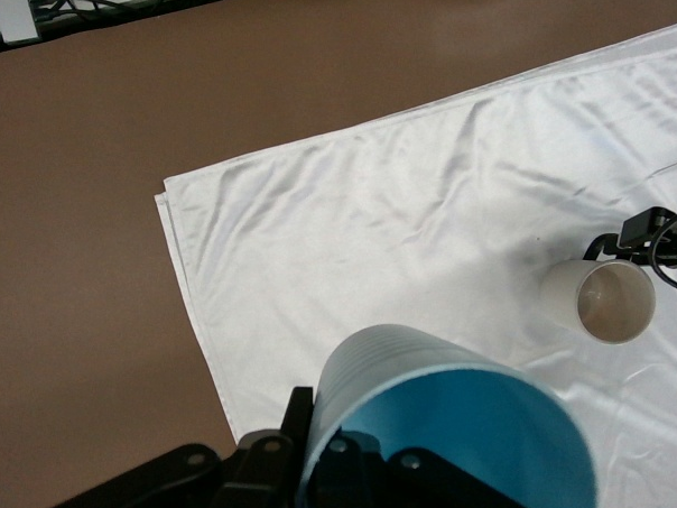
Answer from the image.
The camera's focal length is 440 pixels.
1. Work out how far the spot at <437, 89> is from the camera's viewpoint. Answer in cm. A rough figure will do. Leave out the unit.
54
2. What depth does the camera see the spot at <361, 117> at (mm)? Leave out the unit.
536
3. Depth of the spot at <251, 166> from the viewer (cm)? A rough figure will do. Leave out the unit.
53
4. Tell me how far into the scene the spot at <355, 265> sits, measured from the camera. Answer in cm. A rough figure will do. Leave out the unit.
54
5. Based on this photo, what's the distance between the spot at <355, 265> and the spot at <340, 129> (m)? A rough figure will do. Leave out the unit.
0.17
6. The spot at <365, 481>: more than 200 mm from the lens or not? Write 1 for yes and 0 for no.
0
